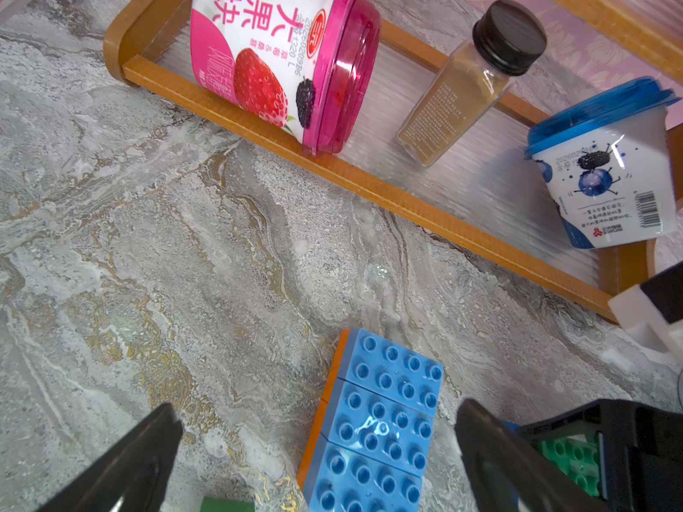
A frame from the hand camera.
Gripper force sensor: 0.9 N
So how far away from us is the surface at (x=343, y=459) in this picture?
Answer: 161 millimetres.
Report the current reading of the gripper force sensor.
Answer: The gripper force sensor reads 0.9 N.
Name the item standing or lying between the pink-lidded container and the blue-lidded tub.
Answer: A small bottle with a black cap
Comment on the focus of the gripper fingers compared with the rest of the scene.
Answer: The fingers are blurry; the scene is sharper.
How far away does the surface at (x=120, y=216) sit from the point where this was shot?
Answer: 191 millimetres.
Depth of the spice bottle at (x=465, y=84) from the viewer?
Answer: 198 millimetres.
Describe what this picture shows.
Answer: A gripper's camera looks down on a grey marbled surface with blue and orange toy building bricks, beside a shelf holding a pink-lidded container, a small black-capped bottle and a blue-lidded tub.
